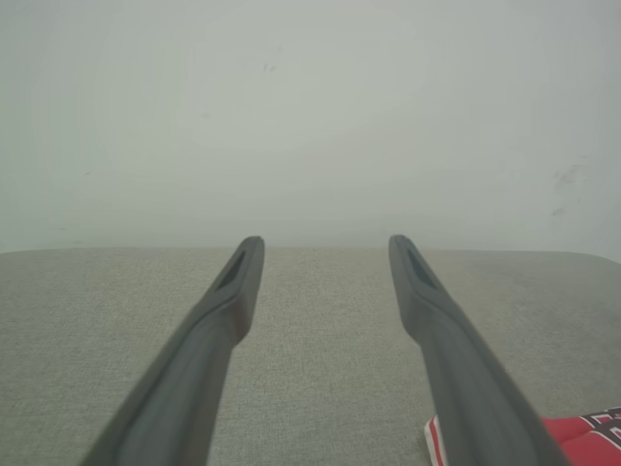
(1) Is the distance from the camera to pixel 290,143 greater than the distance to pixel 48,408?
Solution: yes
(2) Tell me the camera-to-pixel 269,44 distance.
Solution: roughly 52.8 centimeters
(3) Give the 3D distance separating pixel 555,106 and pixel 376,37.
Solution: roughly 43.7 centimeters
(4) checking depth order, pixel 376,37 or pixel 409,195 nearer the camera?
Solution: pixel 376,37
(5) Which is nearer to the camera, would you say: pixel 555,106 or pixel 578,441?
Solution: pixel 578,441
